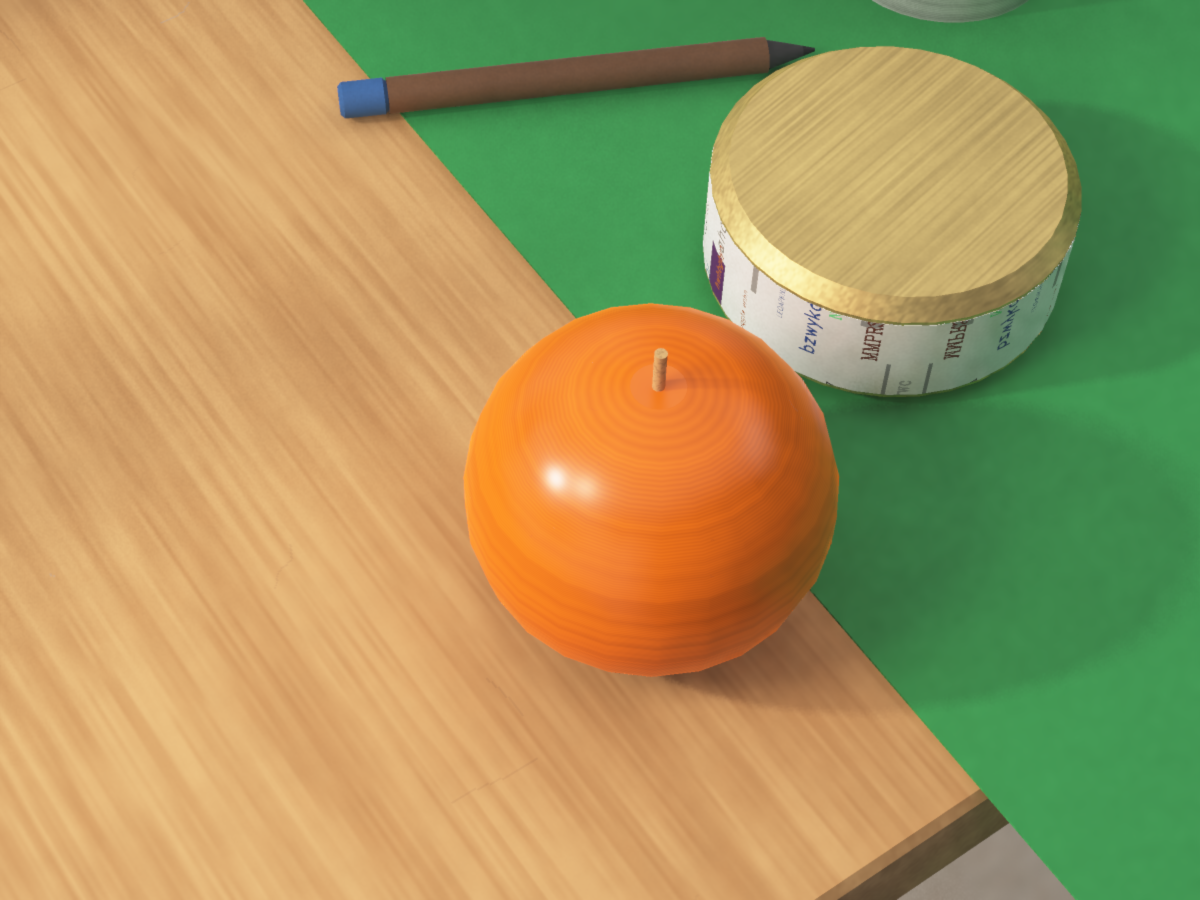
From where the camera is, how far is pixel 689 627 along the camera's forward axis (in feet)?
1.364

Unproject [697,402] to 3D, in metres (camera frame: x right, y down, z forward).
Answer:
(0.018, -0.009, 0.412)

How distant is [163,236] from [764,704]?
18.8 cm

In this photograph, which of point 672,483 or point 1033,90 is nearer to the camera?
point 672,483

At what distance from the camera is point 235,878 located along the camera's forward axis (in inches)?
16.91

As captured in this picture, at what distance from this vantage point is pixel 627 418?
410 millimetres

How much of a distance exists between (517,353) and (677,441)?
4.19 inches

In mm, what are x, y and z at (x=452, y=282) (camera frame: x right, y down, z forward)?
(-35, -40, 519)

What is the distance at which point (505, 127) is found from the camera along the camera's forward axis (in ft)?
1.796

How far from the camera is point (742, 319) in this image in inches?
19.73

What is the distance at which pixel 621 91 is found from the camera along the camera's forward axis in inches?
21.88

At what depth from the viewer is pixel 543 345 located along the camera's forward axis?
0.433 m

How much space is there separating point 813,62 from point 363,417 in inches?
5.32

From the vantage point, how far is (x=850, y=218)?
1.594 feet

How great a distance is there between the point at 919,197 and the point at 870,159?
0.015 meters

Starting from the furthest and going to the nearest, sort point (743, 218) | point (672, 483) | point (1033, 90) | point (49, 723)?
1. point (1033, 90)
2. point (743, 218)
3. point (49, 723)
4. point (672, 483)

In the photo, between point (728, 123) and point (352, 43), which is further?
point (352, 43)
